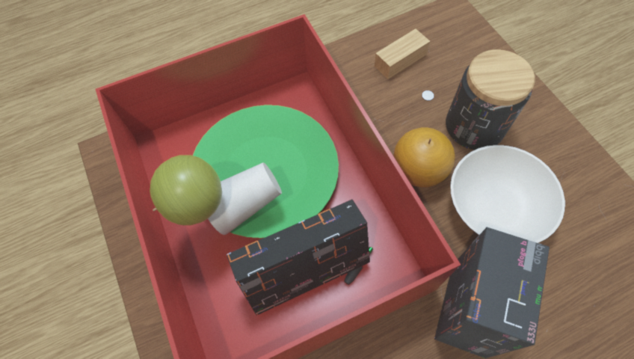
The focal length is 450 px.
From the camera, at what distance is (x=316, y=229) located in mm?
504

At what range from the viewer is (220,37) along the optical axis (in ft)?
6.246

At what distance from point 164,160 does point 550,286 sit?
56.1 cm

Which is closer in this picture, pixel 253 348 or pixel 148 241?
pixel 148 241

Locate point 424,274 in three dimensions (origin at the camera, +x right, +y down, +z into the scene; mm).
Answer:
(139, 124, 578)

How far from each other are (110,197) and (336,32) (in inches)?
57.64

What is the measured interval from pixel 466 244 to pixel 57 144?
1.623 m

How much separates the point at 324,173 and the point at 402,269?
169mm

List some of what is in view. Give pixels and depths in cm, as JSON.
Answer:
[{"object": "bowl", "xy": [508, 193], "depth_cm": 62.4}, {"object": "jar", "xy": [489, 99], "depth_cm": 55.8}, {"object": "cup", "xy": [244, 197], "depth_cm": 54.2}, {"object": "box", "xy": [301, 256], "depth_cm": 49.5}]

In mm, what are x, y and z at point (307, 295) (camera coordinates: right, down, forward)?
(-12, 148, 571)

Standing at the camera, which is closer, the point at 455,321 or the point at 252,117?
the point at 455,321

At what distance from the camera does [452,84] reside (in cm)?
71.6

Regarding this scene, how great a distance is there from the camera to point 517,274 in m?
0.431

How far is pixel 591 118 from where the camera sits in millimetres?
1670

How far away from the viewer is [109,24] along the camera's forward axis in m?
1.958

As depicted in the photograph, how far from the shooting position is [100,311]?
140.5 cm

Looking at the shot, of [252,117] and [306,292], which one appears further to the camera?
[252,117]

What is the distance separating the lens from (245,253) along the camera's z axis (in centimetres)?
49.7
